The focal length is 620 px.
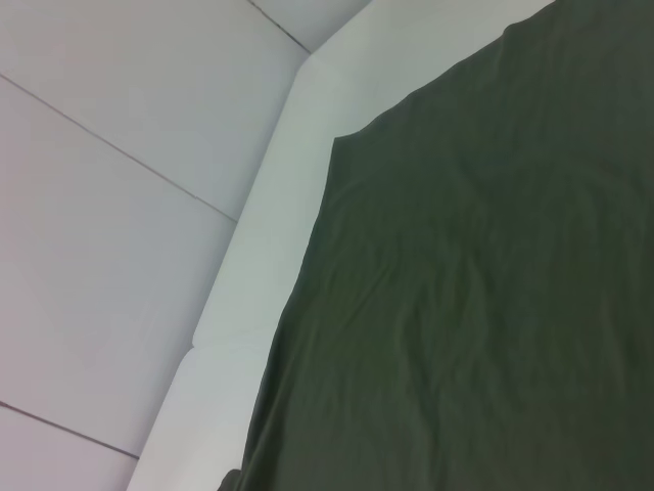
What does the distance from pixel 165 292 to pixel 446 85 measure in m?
0.500

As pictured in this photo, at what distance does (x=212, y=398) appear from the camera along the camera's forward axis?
0.732 metres

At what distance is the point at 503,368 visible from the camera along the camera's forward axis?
1.320ft

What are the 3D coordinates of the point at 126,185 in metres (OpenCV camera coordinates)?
(-0.303, -0.091, 0.910)

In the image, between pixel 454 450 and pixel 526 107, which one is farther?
pixel 526 107

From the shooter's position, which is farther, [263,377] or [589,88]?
[263,377]

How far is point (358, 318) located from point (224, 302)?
1.120ft

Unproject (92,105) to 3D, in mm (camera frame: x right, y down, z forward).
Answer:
(-349, -206, 907)

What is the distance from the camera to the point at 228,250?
0.960m

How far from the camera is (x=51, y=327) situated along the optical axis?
2.669ft

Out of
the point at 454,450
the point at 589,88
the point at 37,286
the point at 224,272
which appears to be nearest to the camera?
the point at 454,450

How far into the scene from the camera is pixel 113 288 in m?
0.869

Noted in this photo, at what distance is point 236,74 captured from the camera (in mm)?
1061

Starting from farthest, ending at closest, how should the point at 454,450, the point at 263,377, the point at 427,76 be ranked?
the point at 427,76 > the point at 263,377 > the point at 454,450

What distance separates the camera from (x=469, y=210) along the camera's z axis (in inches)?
20.42

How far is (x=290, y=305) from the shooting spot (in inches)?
27.03

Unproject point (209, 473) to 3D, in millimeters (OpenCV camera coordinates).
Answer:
(-127, 232, 643)

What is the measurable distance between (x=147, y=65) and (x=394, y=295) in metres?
0.638

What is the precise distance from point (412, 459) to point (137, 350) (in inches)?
21.76

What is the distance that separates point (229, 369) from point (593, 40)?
0.509 meters

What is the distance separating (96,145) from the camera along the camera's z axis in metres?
0.897

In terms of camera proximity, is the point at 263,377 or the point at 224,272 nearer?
the point at 263,377

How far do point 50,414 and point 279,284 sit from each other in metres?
0.341
